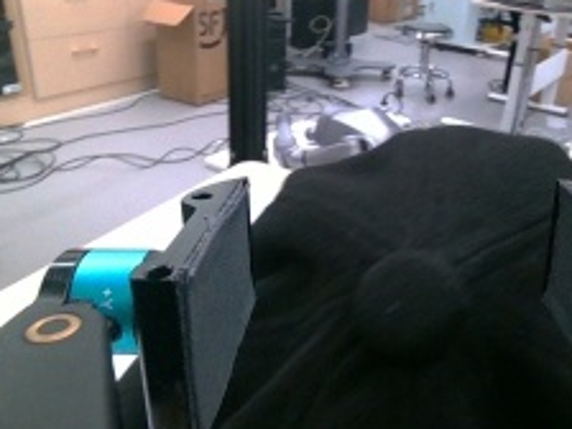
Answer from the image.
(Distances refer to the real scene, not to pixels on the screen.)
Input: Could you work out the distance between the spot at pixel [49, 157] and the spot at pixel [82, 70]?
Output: 2.3 ft
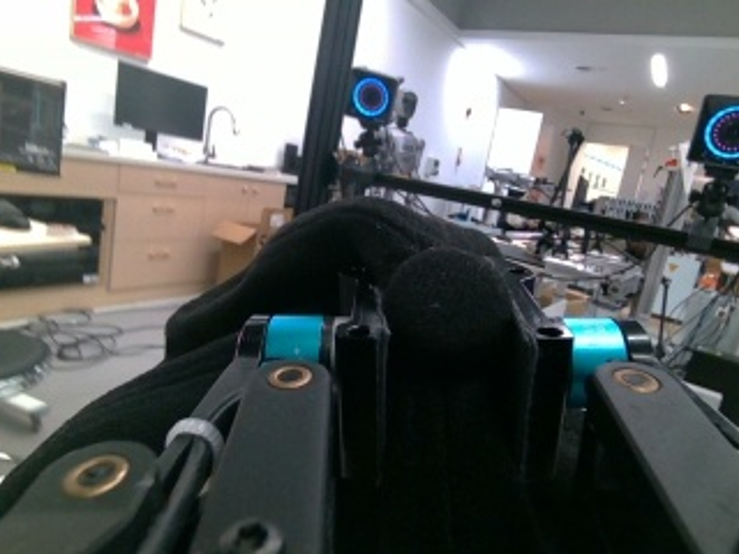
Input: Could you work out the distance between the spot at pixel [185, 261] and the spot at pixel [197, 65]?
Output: 4.4 ft
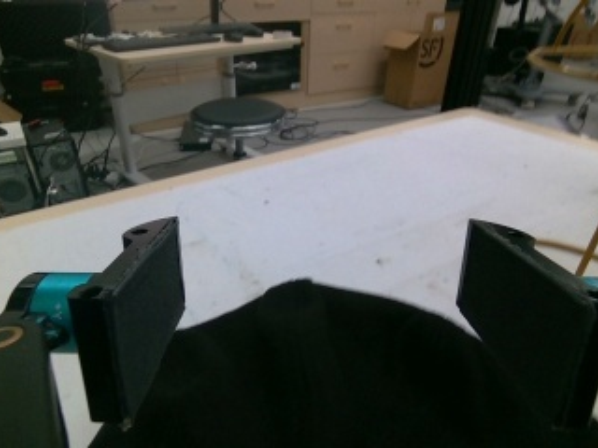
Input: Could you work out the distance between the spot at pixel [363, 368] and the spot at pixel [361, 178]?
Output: 1.2 ft
